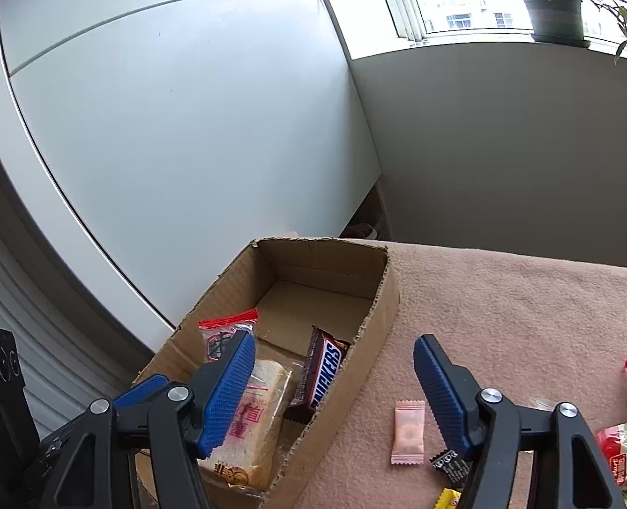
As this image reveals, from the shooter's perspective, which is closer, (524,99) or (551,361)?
(551,361)

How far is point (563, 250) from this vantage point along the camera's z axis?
552 millimetres

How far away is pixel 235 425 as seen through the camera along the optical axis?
17.3 centimetres

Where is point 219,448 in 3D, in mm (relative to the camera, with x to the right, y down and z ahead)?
(-66, 131, 157)

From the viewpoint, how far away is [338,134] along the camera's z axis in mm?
561

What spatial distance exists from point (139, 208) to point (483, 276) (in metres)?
0.355

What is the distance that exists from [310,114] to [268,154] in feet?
0.453

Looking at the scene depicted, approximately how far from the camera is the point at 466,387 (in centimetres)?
7.3

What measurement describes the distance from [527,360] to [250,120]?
43.1 cm

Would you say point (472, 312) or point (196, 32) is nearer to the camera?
point (472, 312)

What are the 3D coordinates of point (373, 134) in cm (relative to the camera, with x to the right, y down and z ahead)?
(14.6, -30.2, 67.0)

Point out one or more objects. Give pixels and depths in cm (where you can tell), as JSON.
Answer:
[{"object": "wrapped bread slice", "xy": [255, 425], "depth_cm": 17.2}, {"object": "potted plant", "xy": [550, 8]}, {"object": "cardboard box", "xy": [376, 323], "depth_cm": 19.7}, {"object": "dark snack", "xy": [223, 334]}, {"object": "yellow candy", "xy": [443, 508]}, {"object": "black candy", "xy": [448, 463], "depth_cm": 13.3}]

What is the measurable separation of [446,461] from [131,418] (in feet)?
0.584

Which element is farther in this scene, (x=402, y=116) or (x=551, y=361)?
(x=402, y=116)

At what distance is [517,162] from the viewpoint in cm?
50.6

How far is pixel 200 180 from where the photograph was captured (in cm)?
33.1

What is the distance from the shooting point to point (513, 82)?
0.398 metres

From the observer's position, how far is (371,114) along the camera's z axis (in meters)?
0.631
